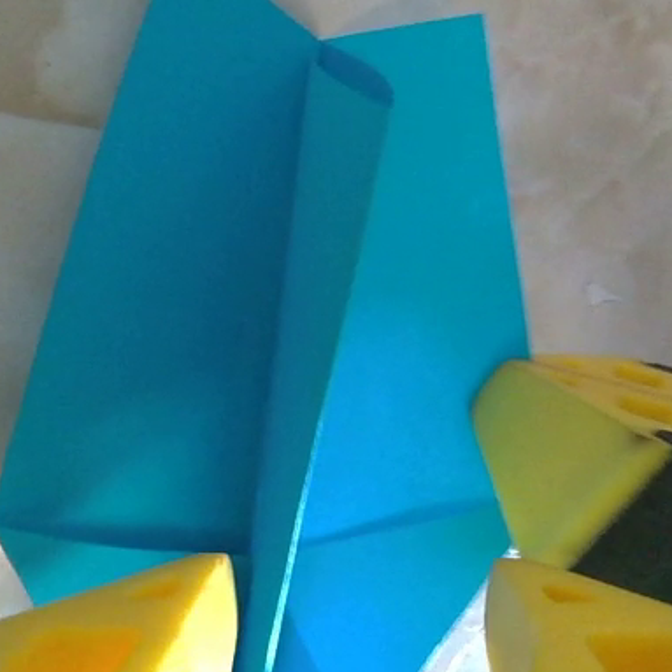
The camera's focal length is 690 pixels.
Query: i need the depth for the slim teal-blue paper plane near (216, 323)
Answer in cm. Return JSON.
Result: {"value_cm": 12.2}
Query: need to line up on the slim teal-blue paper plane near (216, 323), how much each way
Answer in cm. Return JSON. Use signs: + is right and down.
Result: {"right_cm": -2.5, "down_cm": -2.1}
